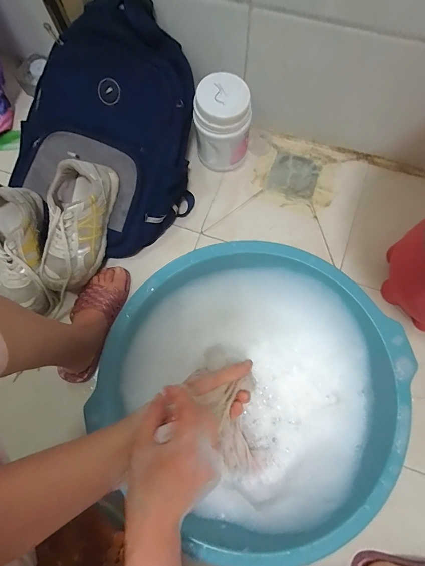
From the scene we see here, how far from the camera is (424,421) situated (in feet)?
1.871

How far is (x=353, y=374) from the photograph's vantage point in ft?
1.511

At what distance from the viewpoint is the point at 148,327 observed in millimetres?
444

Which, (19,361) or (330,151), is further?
(330,151)

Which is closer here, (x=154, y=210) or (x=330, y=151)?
(x=154, y=210)

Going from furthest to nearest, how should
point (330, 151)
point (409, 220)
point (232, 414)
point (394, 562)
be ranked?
1. point (330, 151)
2. point (409, 220)
3. point (394, 562)
4. point (232, 414)

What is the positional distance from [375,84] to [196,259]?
46.9 centimetres

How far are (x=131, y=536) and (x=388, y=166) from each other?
0.773 metres

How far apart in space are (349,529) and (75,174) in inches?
27.14

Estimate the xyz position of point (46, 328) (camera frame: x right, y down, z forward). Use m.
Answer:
(-0.235, 0.065, 0.438)

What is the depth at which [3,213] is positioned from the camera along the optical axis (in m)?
0.594

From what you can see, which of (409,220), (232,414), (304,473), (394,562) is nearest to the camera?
(232,414)

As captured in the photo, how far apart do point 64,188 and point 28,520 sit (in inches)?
20.61

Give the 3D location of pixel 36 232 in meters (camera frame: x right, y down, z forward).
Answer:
(-0.334, -0.096, 0.586)

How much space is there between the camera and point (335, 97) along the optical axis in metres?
0.612

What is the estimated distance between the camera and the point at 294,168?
70.0 cm

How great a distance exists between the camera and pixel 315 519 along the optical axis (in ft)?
1.264

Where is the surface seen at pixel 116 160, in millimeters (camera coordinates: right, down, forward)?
(-203, -259, 651)

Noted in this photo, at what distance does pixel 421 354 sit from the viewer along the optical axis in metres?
0.594

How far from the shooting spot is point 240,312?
0.473 metres

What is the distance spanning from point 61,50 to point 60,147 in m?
0.175

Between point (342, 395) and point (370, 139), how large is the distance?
53.4 cm

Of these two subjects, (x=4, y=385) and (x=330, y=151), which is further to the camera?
(x=330, y=151)
